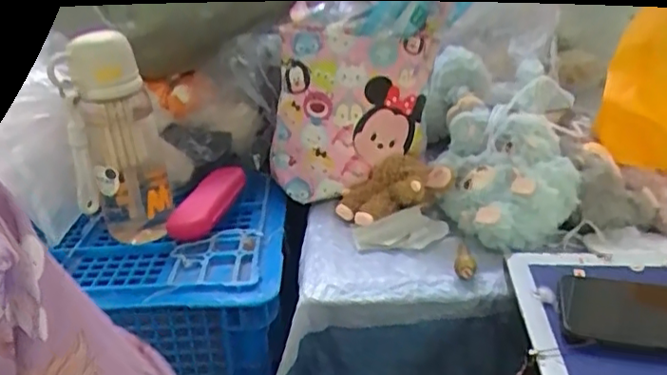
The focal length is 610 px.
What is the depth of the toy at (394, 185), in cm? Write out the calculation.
Endpoints: (335, 212), (451, 169)
Physical size ~ 14.3 cm
Apparent size = sqrt((451 - 335)**2 + (212 - 169)**2) = 124 px
Depth = focal length * physical size / apparent size = 610 * 14.3 / 124 = 70.3 cm
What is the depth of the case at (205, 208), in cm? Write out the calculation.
Endpoints: (241, 167), (173, 239)
Physical size ~ 11.5 cm
Apparent size = sqrt((241 - 173)**2 + (239 - 167)**2) = 99 px
Depth = focal length * physical size / apparent size = 610 * 11.5 / 99 = 70.9 cm
